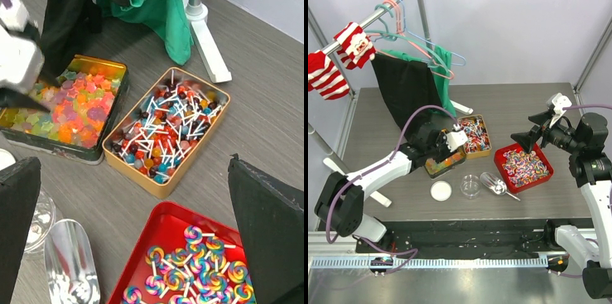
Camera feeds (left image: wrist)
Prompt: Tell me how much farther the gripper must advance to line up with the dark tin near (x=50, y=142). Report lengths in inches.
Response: 8.3

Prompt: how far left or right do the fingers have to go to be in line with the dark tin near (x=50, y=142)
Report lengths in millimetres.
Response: left: 128

